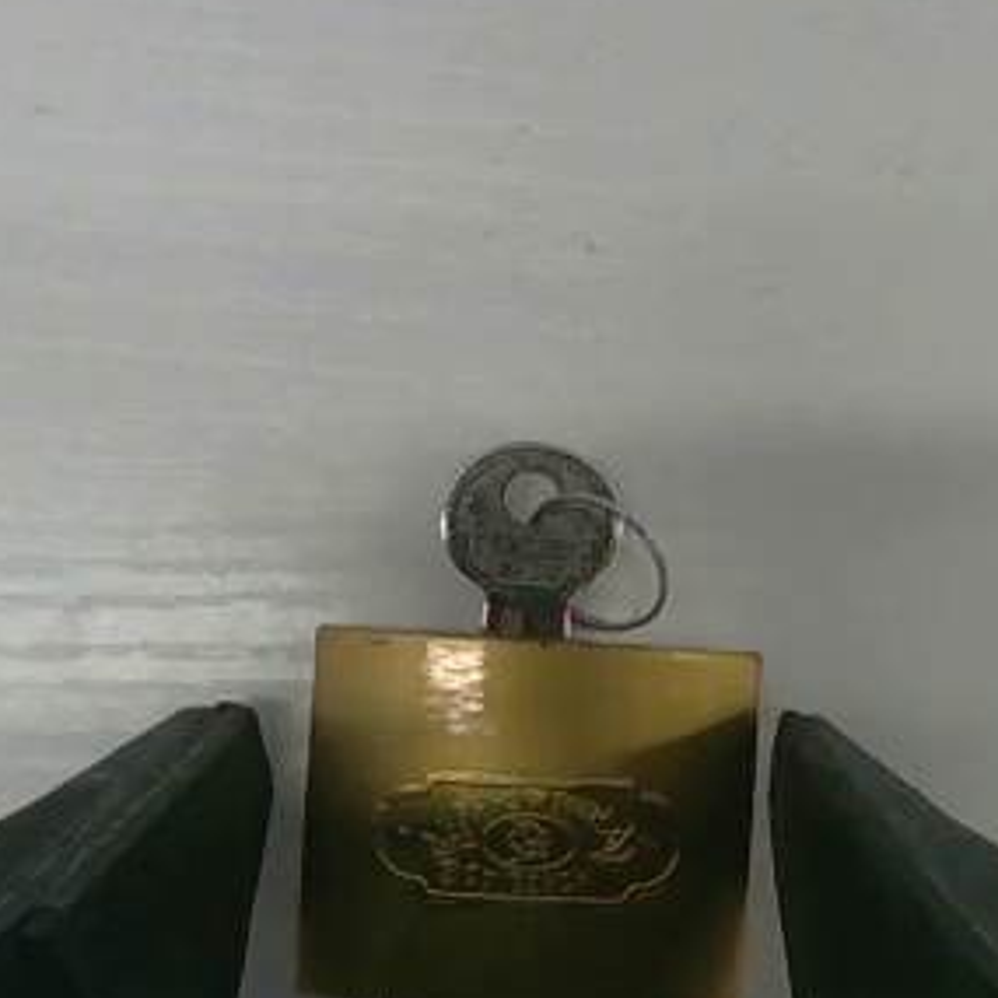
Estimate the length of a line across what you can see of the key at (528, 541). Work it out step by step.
Actual span ≈ 1.9 cm
Opposite edges: (446, 541), (614, 541)
Span in the image = 614 − 446 = 168 px
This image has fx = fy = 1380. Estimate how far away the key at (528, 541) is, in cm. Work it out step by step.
Depth = focal length × actual span ÷ span in the image = 1380 × 1.9 ÷ 168 = 15.6 cm
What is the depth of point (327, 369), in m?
0.16
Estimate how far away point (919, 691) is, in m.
0.16
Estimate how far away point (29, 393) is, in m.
0.16
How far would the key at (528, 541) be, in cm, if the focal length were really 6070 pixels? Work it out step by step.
Depth = focal length × actual span ÷ span in the image = 6070 × 1.9 ÷ 168 = 68.6 cm
